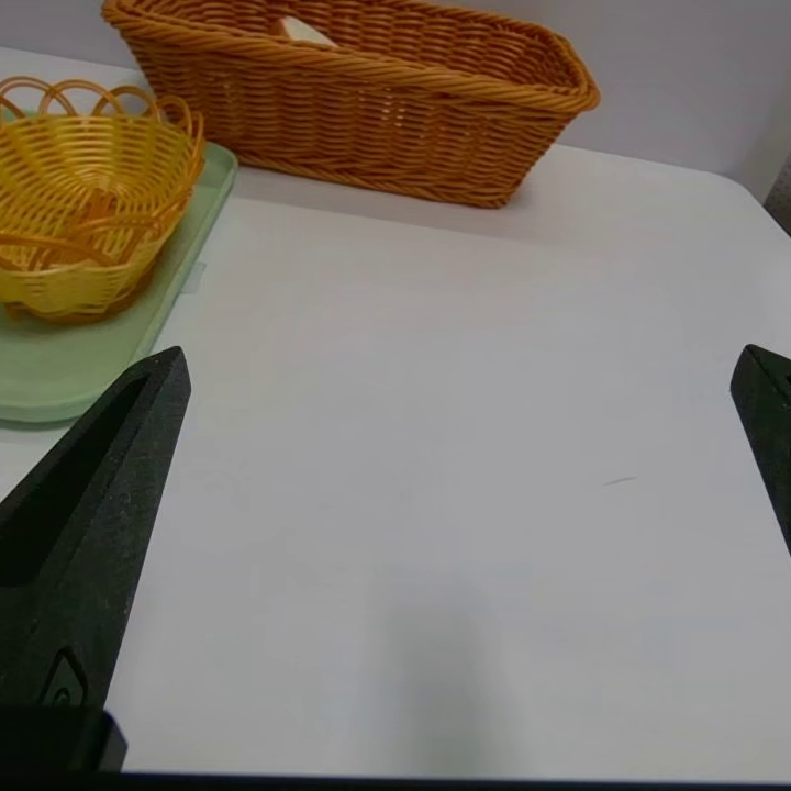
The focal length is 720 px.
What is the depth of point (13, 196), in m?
0.34
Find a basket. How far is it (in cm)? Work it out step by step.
Position in the image: (418, 111)
Edge pixels: (129, 48), (565, 124)
Size in pixels = √((565 − 129)² + (124 − 48)²) = 443 px
True size ≈ 25.1 cm
Distance from the camera = focal length × true size ÷ size in pixels = 720 × 25.1 ÷ 443 = 40.8 cm
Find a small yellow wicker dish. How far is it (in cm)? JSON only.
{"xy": [46, 196], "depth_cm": 35.1}
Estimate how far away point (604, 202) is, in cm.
51.4
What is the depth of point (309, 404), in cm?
29.0
